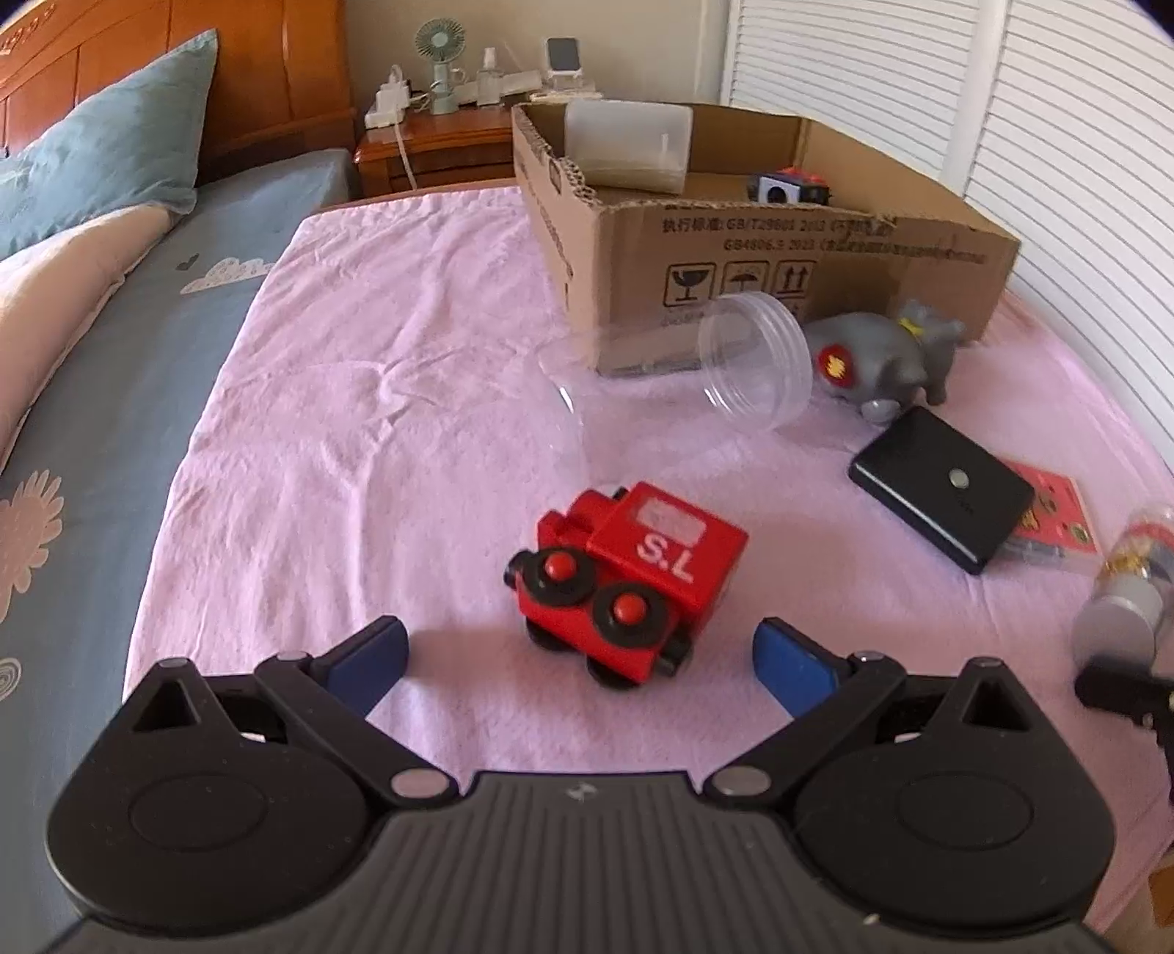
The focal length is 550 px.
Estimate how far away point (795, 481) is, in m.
0.191
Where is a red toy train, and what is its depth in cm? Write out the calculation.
Position in the image: (625, 577)
Edge pixels: (537, 535), (703, 623)
Apparent size = sqrt((703 - 537)**2 + (623 - 535)**2) = 188 px
Real size ~ 5.0 cm
Depth = focal length * real size / apparent size = 550 * 5.0 / 188 = 14.6 cm
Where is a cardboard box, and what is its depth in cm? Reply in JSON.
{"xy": [894, 236], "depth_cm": 19.2}
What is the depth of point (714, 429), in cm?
20.7
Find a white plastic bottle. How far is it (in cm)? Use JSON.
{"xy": [486, 78], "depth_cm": 82.6}
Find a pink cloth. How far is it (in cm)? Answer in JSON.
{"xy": [368, 465], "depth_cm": 19.3}
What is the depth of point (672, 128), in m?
0.295
